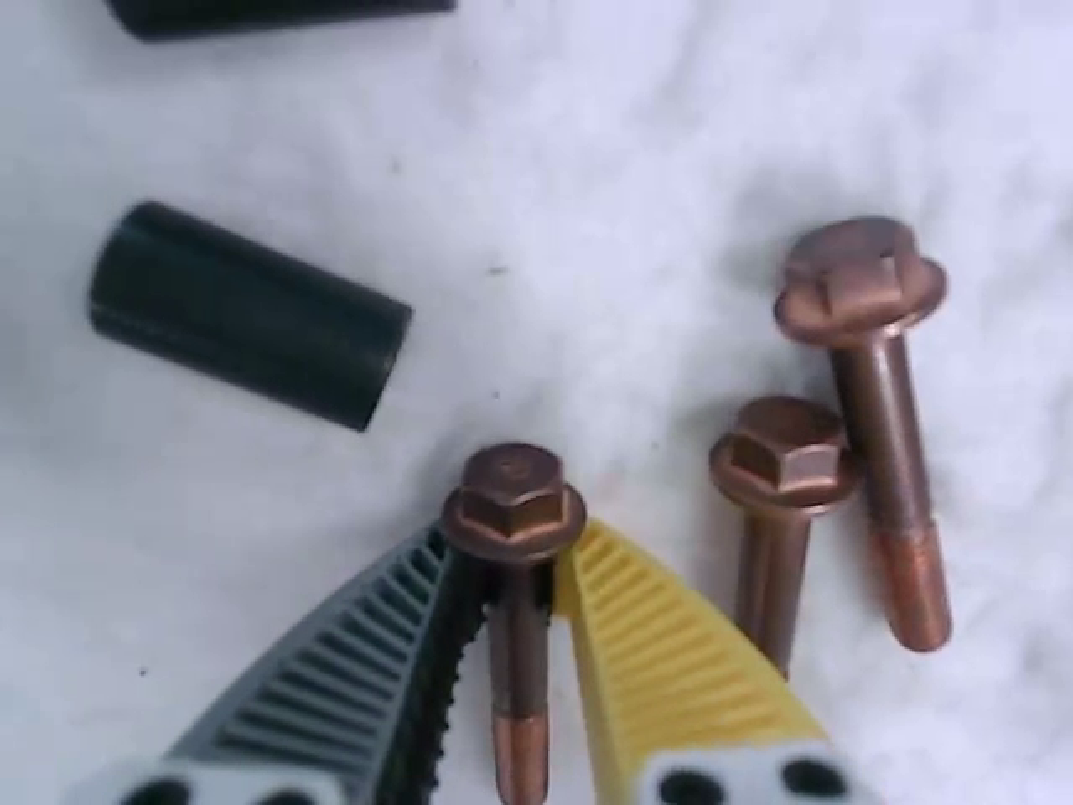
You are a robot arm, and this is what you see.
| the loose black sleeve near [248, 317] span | 0.042m |
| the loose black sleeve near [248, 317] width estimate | 0.020m |
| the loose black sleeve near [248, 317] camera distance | 0.106m |
